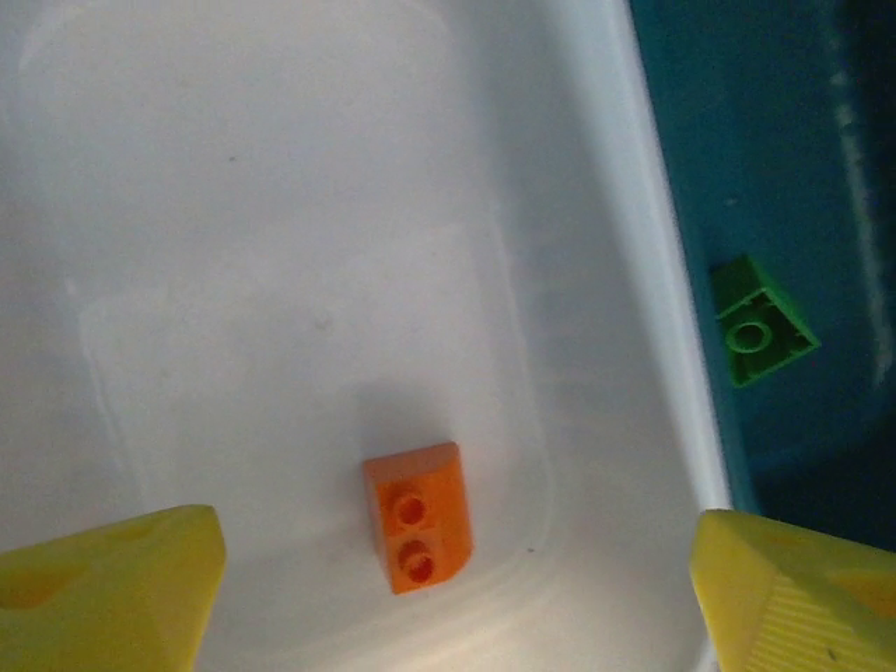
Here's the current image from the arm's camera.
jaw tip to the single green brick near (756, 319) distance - 14.7 centimetres
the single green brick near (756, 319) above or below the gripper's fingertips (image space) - above
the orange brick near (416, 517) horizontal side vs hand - left
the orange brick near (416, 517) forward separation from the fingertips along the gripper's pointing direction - 4.3 centimetres
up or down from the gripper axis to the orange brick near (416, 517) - down
